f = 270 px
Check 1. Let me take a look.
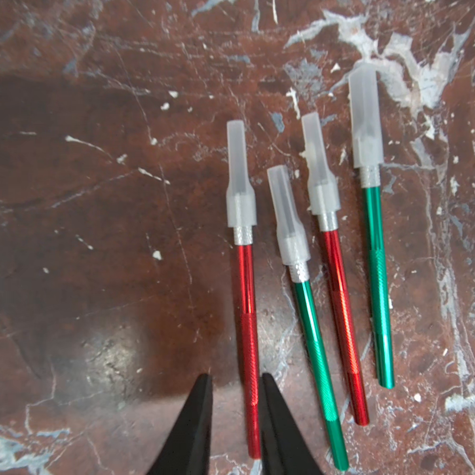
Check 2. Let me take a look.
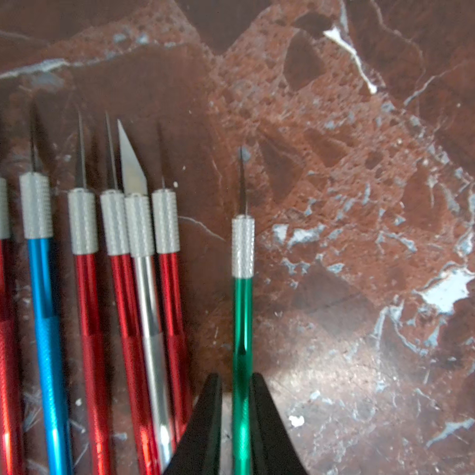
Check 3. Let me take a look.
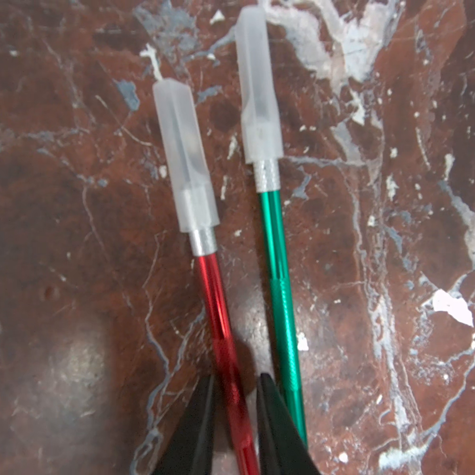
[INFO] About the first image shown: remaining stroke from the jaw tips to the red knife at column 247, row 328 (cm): 2.6
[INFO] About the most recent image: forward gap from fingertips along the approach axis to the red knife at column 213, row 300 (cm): 0.7
